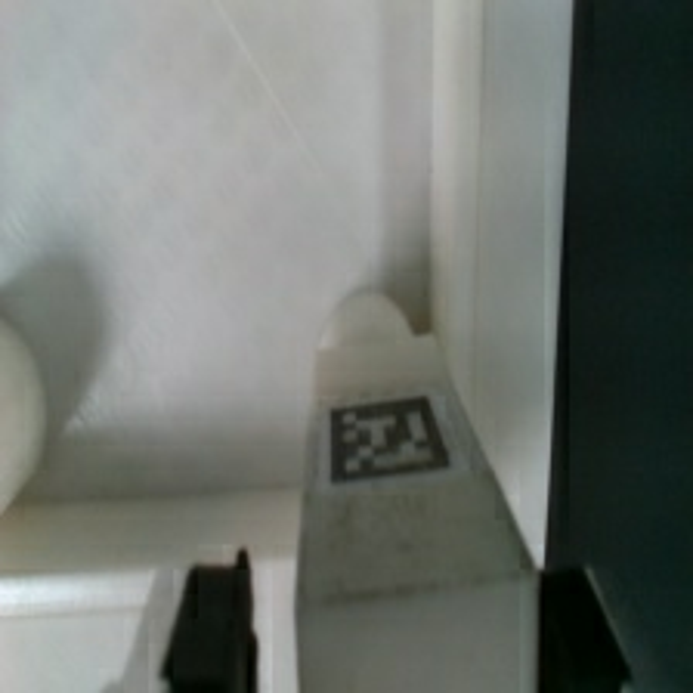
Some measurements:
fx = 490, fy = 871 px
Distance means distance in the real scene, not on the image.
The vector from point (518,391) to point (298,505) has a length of 0.066 m.
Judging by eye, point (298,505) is 0.148 m from the camera.
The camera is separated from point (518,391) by 0.127 m.
